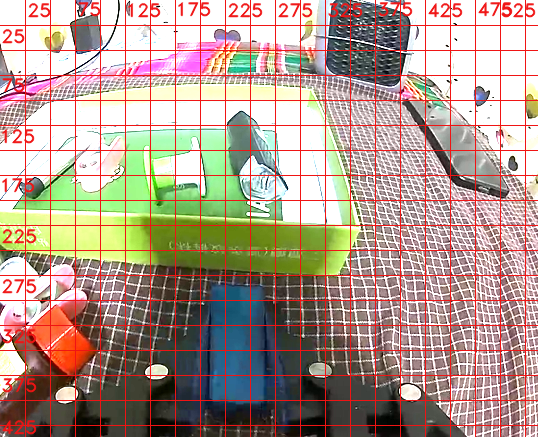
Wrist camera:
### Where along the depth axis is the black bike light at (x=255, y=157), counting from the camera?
The z-distance from the camera to the black bike light at (x=255, y=157) is 15.6 centimetres.

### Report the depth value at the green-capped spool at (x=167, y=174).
In camera coordinates, the green-capped spool at (x=167, y=174) has a depth of 15.2 centimetres.

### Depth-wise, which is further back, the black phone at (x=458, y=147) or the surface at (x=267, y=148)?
Comparing the black phone at (x=458, y=147) with the surface at (x=267, y=148), the object at greater depth is the black phone at (x=458, y=147).

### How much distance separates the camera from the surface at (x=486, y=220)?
In this image, the depth of the surface at (x=486, y=220) is roughly 18.7 centimetres.

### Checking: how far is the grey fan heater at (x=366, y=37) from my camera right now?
The z-distance from the camera to the grey fan heater at (x=366, y=37) is 27.8 centimetres.

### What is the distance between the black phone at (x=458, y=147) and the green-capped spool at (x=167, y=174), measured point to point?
The direct distance between the black phone at (x=458, y=147) and the green-capped spool at (x=167, y=174) works out to 26.7 centimetres.

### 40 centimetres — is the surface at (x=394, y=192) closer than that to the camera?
yes

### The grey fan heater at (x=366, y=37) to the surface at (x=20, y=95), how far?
A straight line from the grey fan heater at (x=366, y=37) to the surface at (x=20, y=95) would be 52.0 centimetres long.

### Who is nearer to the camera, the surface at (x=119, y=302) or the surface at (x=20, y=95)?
Looking at the surface at (x=119, y=302) and the surface at (x=20, y=95), what sits nearer the lens is the surface at (x=119, y=302).

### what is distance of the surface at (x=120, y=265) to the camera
The distance from the camera to the surface at (x=120, y=265) is 13.3 centimetres.

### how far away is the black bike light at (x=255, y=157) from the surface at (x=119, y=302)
Going straight from the surface at (x=119, y=302) to the black bike light at (x=255, y=157) covers 10.1 centimetres.

